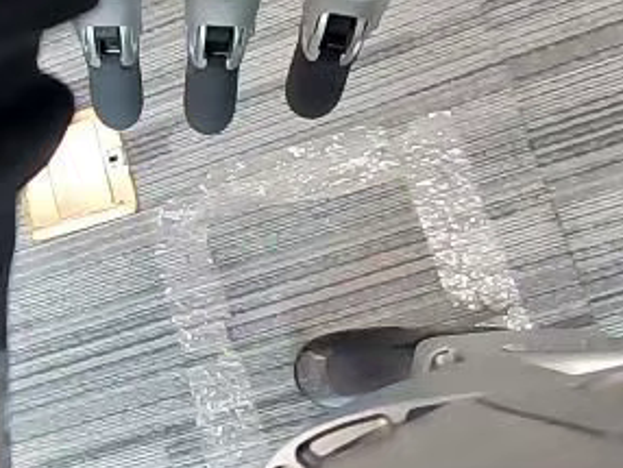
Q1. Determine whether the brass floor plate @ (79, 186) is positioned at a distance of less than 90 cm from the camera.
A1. Yep.

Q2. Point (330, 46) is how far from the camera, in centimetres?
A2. 16.4 cm, roughly.

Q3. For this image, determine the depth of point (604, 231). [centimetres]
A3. 57.4 cm from the camera.

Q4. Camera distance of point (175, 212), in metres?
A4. Close to 0.584 m.

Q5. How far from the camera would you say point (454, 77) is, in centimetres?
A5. Roughly 57.9 cm.

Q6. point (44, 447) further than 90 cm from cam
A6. Nope.

